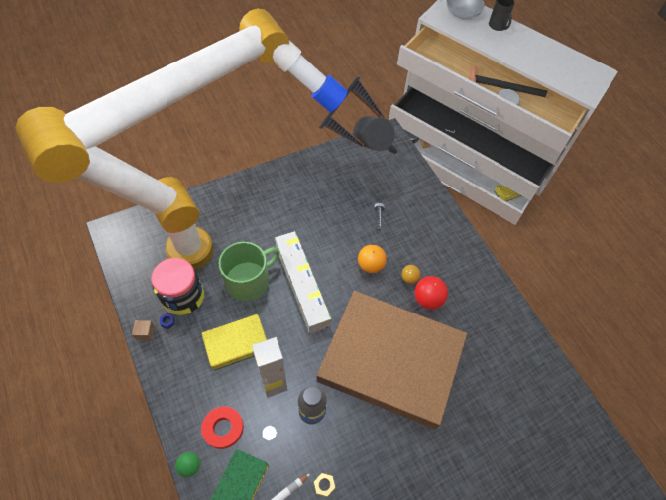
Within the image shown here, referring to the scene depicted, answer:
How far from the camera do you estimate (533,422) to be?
98.7 cm

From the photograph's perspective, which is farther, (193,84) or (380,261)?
(380,261)

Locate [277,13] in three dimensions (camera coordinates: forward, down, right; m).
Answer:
(2.657, -1.172, -0.275)

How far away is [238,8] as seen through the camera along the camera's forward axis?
2661mm

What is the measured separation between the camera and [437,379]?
0.981m

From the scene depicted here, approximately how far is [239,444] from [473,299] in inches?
21.51

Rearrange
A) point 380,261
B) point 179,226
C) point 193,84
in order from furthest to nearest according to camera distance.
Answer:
point 380,261, point 179,226, point 193,84

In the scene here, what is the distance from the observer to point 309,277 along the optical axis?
1079 millimetres

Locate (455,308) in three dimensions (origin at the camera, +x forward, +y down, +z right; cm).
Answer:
(110.0, 12.3, 25.8)

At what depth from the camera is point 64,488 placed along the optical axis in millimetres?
1578

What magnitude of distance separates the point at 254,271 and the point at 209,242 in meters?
0.109

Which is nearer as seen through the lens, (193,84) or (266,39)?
(193,84)

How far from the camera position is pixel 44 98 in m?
2.311

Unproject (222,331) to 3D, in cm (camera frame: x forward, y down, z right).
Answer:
(103.0, 15.6, -21.0)

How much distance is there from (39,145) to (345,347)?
0.591 meters

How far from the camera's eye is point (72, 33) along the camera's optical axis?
2.516m

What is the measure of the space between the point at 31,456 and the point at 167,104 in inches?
50.25

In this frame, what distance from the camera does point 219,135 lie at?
7.387 feet

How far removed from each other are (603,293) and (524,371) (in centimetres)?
111.4

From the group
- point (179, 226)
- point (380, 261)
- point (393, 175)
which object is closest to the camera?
point (179, 226)

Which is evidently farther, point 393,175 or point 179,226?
point 393,175

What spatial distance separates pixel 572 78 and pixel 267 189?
121.8cm

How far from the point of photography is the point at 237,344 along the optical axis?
101.8cm
